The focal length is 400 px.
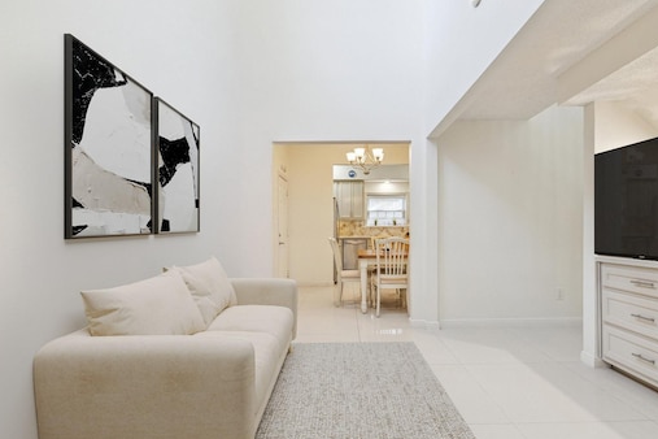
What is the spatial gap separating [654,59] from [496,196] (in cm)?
227

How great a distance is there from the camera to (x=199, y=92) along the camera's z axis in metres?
3.55

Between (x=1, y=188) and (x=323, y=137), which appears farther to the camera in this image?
(x=323, y=137)

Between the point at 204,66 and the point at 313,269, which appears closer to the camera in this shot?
the point at 204,66

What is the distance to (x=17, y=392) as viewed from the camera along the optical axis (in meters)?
1.54

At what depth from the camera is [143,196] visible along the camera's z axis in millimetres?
2551

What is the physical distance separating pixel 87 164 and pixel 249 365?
4.06ft

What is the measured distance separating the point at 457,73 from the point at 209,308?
97.7 inches

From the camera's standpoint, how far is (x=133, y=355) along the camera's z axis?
5.25 ft

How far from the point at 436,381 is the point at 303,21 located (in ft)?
13.4

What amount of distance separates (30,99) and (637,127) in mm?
3862

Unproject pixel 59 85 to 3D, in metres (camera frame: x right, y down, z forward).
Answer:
(-1.15, -0.57, 1.82)

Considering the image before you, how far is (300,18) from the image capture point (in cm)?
474

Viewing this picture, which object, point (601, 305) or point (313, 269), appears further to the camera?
point (313, 269)

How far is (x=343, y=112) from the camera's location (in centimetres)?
465

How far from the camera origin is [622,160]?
9.23 ft

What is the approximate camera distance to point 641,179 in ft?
8.65

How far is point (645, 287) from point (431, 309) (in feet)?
7.16

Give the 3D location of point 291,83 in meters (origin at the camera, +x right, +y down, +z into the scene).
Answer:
(-0.42, -1.55, 4.69)

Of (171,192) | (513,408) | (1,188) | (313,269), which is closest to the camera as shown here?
(1,188)

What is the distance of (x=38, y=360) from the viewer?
1624 millimetres

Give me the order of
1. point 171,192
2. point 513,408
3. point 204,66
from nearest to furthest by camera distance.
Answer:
point 513,408, point 171,192, point 204,66

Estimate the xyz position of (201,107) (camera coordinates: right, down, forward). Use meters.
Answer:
(-1.10, -0.97, 3.61)
